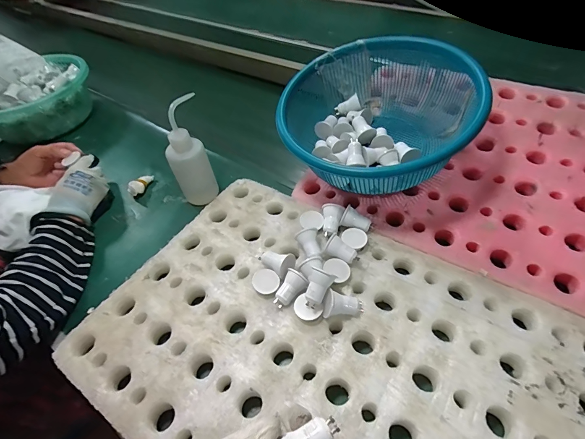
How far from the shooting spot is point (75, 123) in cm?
78.7

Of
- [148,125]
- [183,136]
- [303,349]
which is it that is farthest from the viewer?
[148,125]

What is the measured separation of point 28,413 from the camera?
1.562 ft

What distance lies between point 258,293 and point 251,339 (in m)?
0.058

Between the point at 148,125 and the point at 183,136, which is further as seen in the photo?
the point at 148,125

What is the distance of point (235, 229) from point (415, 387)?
1.030ft

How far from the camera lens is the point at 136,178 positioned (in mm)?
623

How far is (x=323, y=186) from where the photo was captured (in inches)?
21.22

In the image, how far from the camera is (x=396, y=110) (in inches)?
23.32

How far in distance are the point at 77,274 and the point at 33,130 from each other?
0.430m

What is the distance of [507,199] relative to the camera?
0.460 metres

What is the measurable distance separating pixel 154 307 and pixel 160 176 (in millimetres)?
306

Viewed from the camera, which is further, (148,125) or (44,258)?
(148,125)

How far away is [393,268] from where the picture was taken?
0.437m

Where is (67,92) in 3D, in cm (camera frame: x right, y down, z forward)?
(-49.9, -28.1, 72.8)

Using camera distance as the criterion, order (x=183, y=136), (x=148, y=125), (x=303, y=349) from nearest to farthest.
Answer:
1. (x=303, y=349)
2. (x=183, y=136)
3. (x=148, y=125)

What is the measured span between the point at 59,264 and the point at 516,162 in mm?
695

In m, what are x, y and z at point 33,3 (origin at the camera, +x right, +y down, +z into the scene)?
(-1.035, -0.864, 1.309)

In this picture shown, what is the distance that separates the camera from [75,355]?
15.38 inches

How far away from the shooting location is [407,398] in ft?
1.094

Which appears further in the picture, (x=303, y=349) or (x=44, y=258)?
(x=44, y=258)

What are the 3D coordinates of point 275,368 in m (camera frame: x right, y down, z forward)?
(-0.019, 0.164, 0.362)

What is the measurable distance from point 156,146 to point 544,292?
728 mm
